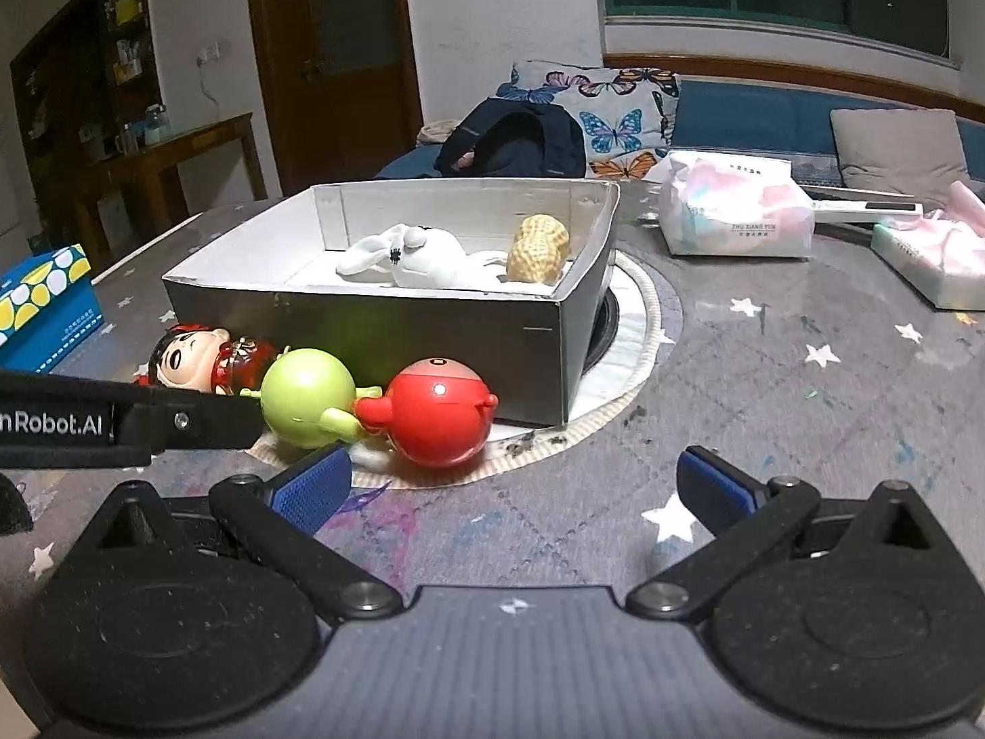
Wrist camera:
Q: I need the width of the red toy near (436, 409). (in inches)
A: 1.9 in
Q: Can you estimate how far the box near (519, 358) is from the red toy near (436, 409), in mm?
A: 46 mm
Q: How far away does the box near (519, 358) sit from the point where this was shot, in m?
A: 0.226 m
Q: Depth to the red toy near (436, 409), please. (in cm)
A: 20.2 cm
